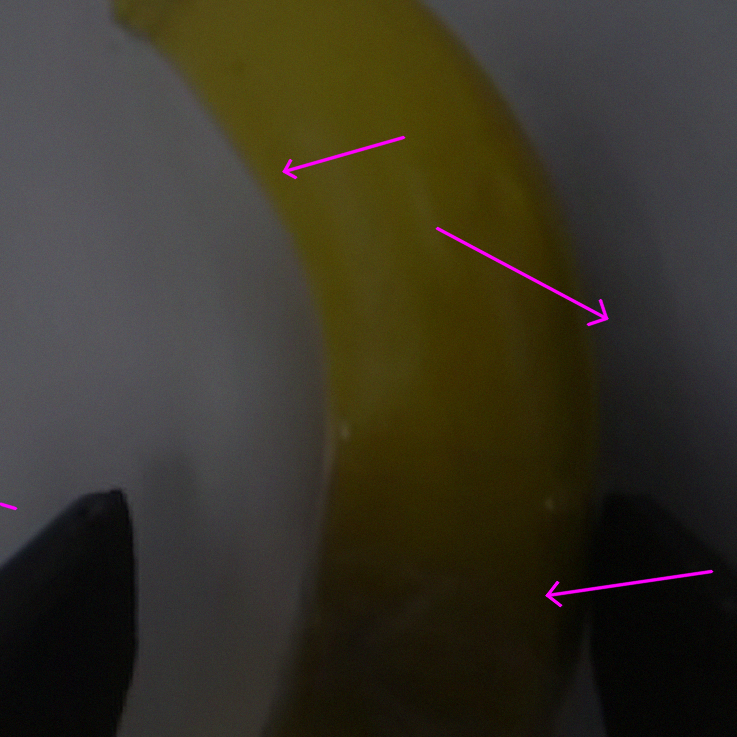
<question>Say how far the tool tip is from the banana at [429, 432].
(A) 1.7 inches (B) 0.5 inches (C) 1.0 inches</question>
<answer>C</answer>
